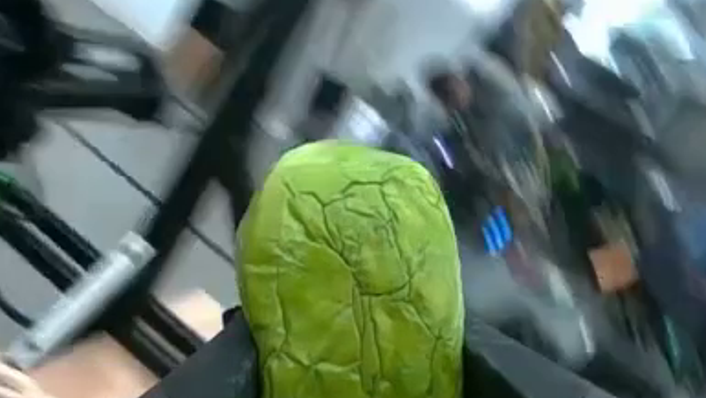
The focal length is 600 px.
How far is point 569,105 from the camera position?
160.84 inches

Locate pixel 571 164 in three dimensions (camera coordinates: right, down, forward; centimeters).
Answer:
(138.9, -21.8, 393.8)

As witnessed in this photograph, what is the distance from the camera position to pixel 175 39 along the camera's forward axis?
4.486 metres

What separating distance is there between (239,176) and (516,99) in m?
3.926

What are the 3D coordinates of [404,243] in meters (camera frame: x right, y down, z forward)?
(0.008, 0.007, 0.092)

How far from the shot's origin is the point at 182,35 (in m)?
4.473

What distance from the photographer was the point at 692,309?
3.350m

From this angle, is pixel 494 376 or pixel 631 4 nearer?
pixel 494 376

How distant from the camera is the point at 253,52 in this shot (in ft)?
1.621

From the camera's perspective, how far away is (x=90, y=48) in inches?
25.96

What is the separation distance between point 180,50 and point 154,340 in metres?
4.227

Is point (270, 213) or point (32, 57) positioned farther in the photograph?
point (32, 57)

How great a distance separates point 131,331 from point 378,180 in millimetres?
536

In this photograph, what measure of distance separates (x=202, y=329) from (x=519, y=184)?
357.0cm

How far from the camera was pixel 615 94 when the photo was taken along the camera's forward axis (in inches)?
157.11

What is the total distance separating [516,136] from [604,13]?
38.46 inches

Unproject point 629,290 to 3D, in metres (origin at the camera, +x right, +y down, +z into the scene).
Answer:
(1.602, 0.538, 3.548)

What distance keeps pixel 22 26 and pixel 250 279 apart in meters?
0.568

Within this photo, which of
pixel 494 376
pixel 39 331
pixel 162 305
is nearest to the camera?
pixel 494 376

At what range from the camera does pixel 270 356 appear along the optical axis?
0.284 ft

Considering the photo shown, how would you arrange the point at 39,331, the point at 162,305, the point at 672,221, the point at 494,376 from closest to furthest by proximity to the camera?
1. the point at 494,376
2. the point at 39,331
3. the point at 162,305
4. the point at 672,221

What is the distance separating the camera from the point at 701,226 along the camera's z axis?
3486 mm

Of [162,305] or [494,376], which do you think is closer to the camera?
[494,376]
